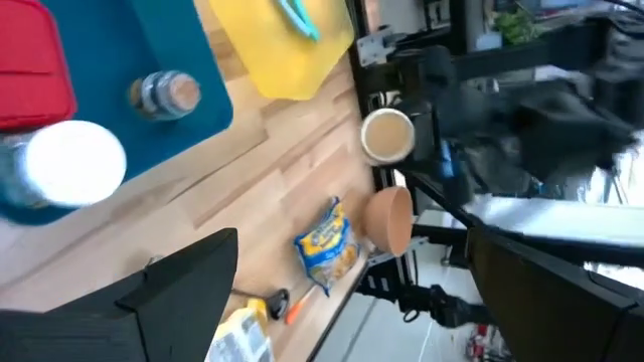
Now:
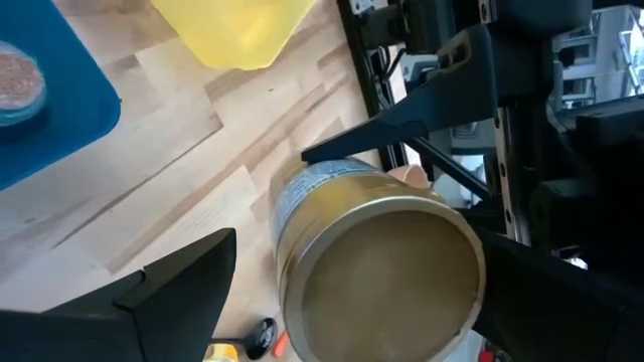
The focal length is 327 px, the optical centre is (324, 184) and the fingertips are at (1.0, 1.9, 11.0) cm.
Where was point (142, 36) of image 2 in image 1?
[229, 73]
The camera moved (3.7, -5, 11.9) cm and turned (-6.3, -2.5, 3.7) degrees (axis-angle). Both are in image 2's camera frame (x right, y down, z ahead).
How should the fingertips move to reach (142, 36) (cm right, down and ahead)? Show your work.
Same point in image 1: (229, 73)
Lens distortion: small
Corrected for the turn = (229, 73) rotated by (6.3, 2.5, -3.7) degrees = (232, 39)
Disparity in x = 232 - 142 = 90 px
Pixels from centre = 232 - 324 = -92 px
Depth = (focal length * move right - pixels from centre * move ahead) / disparity = (327 * 3.7 - (-92) * 11.9) / 90 = (1209.9 - (-1094.8)) / 90 = 2304.7 / 90 = 25.6 cm
Right of the camera ~ -14.5 cm
Down from the camera ~ -11.7 cm
From the fingertips = (right, down, depth) - fingertips = (-14.5, -11.7, 25.6) - (1.0, 1.9, 11.0) = (-15.5, -13.6, 14.6) cm
If I closed now, would that point be between the fingertips? no
